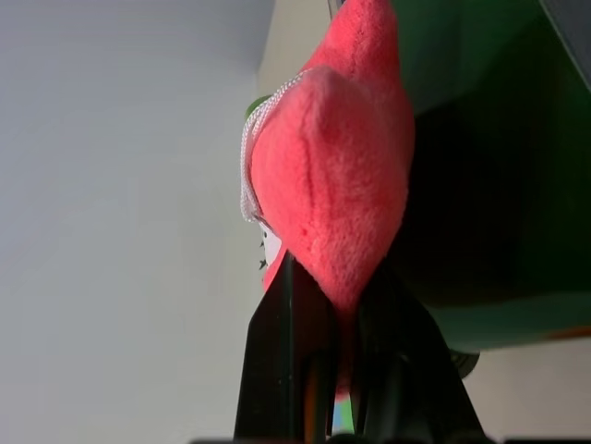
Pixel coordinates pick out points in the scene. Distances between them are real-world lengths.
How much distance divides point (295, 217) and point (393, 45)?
0.181 feet

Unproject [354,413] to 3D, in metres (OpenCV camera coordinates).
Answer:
(0.011, 0.036, 0.069)

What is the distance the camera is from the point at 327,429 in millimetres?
65

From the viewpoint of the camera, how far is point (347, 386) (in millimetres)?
70

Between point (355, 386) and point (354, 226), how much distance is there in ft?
0.10

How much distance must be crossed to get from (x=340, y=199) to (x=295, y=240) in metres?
0.01

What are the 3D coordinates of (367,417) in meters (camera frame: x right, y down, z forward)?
(0.013, 0.036, 0.066)

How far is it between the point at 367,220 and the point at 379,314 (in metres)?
0.02

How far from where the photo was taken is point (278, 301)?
0.06m

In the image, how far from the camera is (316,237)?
6.2 centimetres

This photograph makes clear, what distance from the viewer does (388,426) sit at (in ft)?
0.21

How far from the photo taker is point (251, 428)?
0.05 metres

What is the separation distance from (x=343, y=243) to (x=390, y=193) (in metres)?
0.01

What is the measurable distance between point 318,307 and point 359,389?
0.02 metres

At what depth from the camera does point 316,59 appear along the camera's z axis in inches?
3.66

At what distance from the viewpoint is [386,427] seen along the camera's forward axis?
64mm

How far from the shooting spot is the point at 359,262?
0.06 m

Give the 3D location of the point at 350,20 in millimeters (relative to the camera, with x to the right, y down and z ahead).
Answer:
(13, -49, 88)
